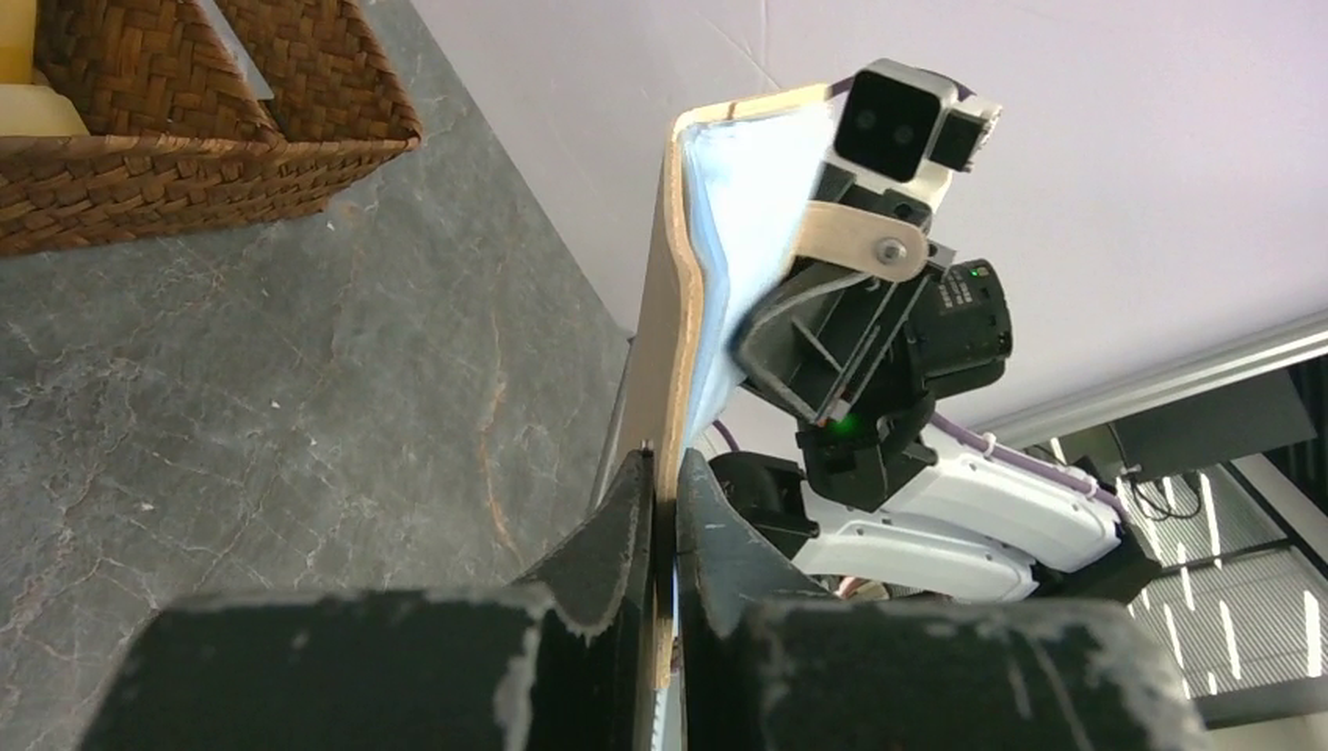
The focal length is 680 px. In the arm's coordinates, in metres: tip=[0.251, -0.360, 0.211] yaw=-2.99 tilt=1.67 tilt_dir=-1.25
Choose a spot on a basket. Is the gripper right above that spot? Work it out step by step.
Basket: at (205, 157)
Where the gripper would land: (129, 688)
Gap right in the image ≈ -0.101 m (measured in the arm's xy plane; from this camera angle, the point appears right of the landing spot)
Gap up in the image ≈ 0.121 m
Image right, in the arm's axes = (cos(yaw), sin(yaw)) = (cos(-2.99), sin(-2.99)) = (-0.989, -0.151)
Image up, in the arm's axes = (-sin(yaw), cos(yaw)) = (0.151, -0.989)
Move = gap right · image right + gap up · image up = -0.101 · (-0.989, -0.151) + 0.121 · (0.151, -0.989) = (0.118, -0.104) m
New position = tip + move = (0.251, -0.360) + (0.118, -0.104) = (0.369, -0.464) m
Length of the move = √(0.118² + (-0.104)²) = 0.157 m
Lined up (within 0.02 m)? 0.157 ≥ 0.02, so no
